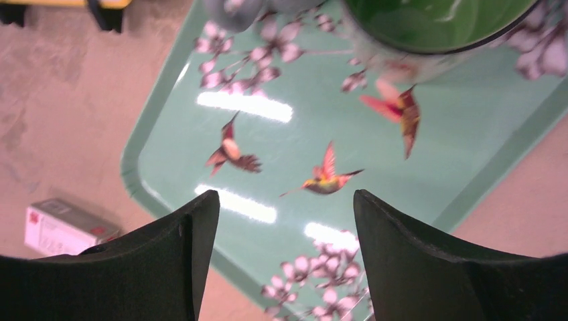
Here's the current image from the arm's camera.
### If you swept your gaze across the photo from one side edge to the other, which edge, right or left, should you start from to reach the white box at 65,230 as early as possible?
left

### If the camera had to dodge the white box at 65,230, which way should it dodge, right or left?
right

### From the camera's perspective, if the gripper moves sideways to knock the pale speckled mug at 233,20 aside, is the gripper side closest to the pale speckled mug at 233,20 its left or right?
left

